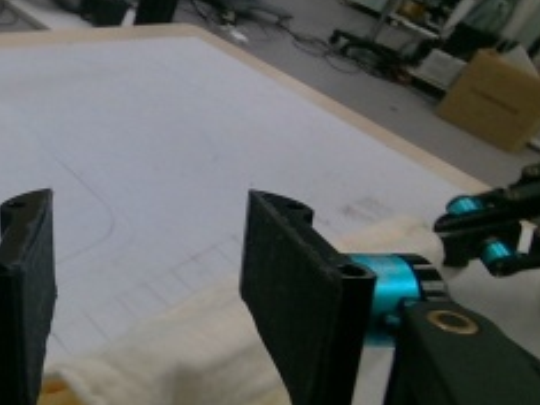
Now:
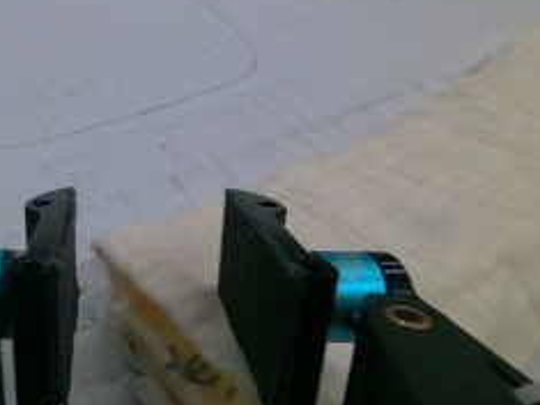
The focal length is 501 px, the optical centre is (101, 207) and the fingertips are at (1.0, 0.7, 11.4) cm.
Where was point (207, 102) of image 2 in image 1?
[77, 263]
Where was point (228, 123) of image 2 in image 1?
[94, 280]
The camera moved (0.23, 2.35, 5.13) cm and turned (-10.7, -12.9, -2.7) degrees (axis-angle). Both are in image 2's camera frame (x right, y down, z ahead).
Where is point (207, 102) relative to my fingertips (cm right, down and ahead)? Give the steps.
Same point in image 1: (77, 263)
Lens distortion: small
With the camera's turn undone = (77, 263) rotated by (10.7, 12.9, 2.7) degrees = (191, 170)
Disparity in y = 170 - 102 = 68 px
Pixels from centre = 170 - 207 = -37 px
Depth = (focal length × move down - pixels from centre × move ahead) / disparity = (501 × 2.35 - (-37) × 5.13) / 68 = (1177.35 - (-189.81)) / 68 = 1367.16 / 68 = 20.1 cm
Right of the camera = (x - centre x) × depth / focal length = (207 - 101) × 20.1 / 501 = 4.3 cm
Down from the camera = (y - centre y) × depth / focal length = (102 - 207) × 20.1 / 501 = -4.2 cm
Offset = (right, down, depth) - fingertips = (4.3, -4.2, 20.1) - (1.0, 0.7, 11.4) = (3.3, -4.9, 8.7) cm
Between the fingers? no
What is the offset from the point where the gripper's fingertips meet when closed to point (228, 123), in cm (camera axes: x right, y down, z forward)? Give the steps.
Same point in image 1: (94, 280)
Lens distortion: small
With the camera's turn undone = (94, 280) rotated by (10.7, 12.9, 2.7) degrees = (207, 188)
Disparity in y = 188 - 123 = 65 px
Pixels from centre = 188 - 207 = -19 px
Depth = (focal length × move down - pixels from centre × move ahead) / disparity = (501 × 2.35 - (-19) × 5.13) / 65 = (1177.35 - (-97.47)) / 65 = 1274.82 / 65 = 19.6 cm
Right of the camera = (x - centre x) × depth / focal length = (228 - 101) × 19.6 / 501 = 5.0 cm
Down from the camera = (y - centre y) × depth / focal length = (123 - 207) × 19.6 / 501 = -3.3 cm
Offset = (right, down, depth) - fingertips = (5.0, -3.3, 19.6) - (1.0, 0.7, 11.4) = (4.0, -4.0, 8.2) cm
Between the fingers? no
